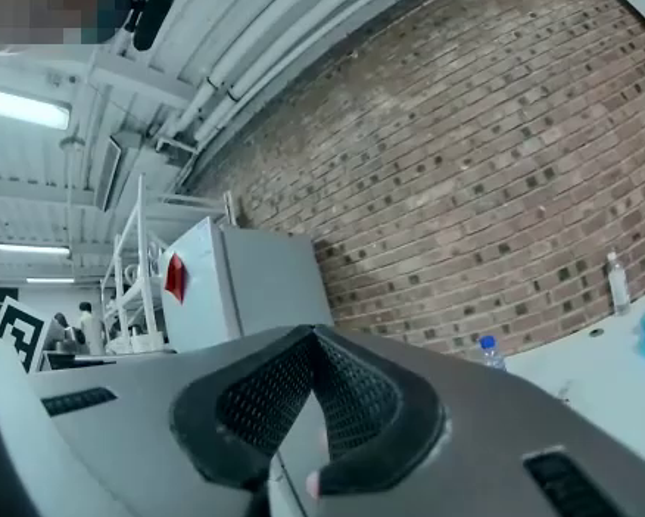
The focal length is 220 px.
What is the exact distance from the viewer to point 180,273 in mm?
706

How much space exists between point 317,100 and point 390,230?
864 millimetres

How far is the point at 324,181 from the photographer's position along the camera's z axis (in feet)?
3.618

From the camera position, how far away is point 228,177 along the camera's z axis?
156.8 cm

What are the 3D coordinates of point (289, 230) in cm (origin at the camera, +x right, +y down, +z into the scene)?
(-18.8, -15.6, 124.9)

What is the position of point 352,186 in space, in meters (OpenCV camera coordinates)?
(0.147, -0.341, 1.020)

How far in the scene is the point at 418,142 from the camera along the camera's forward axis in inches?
32.76

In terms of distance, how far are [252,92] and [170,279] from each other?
121.3 cm

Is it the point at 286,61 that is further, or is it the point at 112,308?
the point at 112,308

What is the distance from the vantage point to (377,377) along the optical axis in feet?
0.246

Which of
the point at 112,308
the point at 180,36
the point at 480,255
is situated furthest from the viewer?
the point at 112,308

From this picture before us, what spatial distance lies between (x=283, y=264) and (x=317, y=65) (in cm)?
123.5

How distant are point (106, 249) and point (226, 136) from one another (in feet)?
11.987

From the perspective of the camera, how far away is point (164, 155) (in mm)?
1492

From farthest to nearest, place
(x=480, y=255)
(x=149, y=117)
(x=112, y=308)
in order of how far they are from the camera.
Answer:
(x=112, y=308) > (x=149, y=117) > (x=480, y=255)

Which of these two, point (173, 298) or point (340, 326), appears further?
point (340, 326)

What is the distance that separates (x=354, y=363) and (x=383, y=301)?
94.0 cm

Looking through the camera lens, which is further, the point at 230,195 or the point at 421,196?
the point at 230,195

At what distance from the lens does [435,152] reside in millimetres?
802

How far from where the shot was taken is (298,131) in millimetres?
1176

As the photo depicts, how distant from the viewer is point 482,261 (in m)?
0.754

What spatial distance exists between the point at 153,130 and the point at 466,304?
8.264ft

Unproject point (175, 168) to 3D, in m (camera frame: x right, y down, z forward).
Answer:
(-1.360, -0.793, 1.706)
